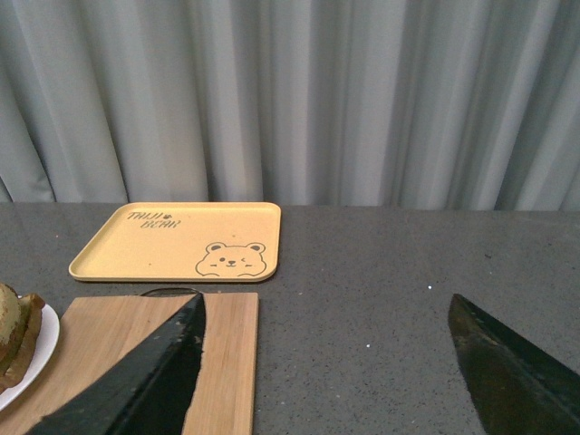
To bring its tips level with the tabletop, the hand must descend 261 millimeters.
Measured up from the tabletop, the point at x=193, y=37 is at 305 millimeters.
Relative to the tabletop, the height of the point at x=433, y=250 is 0 millimeters.
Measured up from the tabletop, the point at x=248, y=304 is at 18 millimeters.
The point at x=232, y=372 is 19 millimeters above the tabletop.
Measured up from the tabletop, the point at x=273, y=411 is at 0 millimeters.
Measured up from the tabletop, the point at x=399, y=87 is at 226 millimeters.
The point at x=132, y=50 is 288 millimeters above the tabletop.
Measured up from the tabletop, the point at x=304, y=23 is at 324 millimeters.
